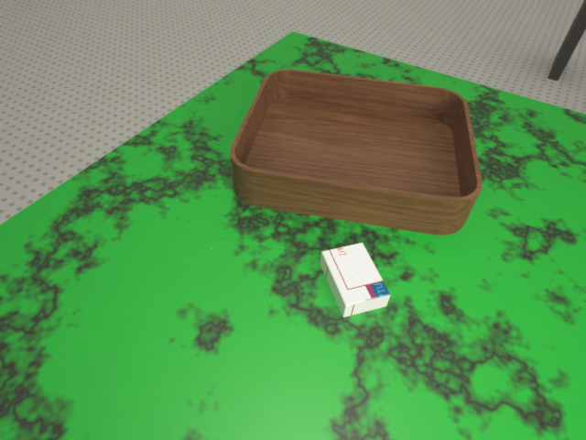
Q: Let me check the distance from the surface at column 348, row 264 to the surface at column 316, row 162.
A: Roughly 14 centimetres.
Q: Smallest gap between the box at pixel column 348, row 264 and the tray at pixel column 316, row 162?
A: Roughly 4 centimetres.
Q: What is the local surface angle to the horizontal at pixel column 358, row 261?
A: Roughly 0°.
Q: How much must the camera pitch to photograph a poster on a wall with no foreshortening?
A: Roughly 47°.
